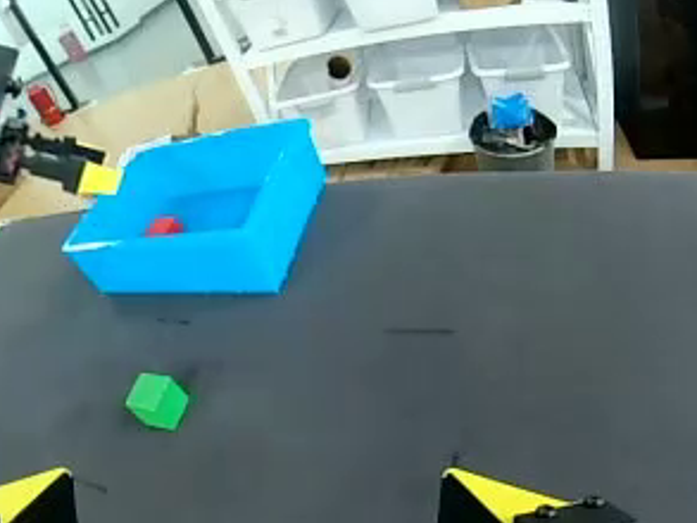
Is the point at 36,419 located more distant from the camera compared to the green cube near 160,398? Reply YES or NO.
YES
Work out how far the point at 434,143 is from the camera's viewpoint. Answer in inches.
That's 61.7 inches.
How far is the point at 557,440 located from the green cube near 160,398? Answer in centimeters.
Looks like 26.3 centimeters.
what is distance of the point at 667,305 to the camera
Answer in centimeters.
Somewhere near 29.6 centimeters.
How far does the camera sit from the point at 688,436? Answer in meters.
About 0.230 meters from the camera.
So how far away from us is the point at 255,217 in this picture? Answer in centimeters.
It's about 37.7 centimeters away.
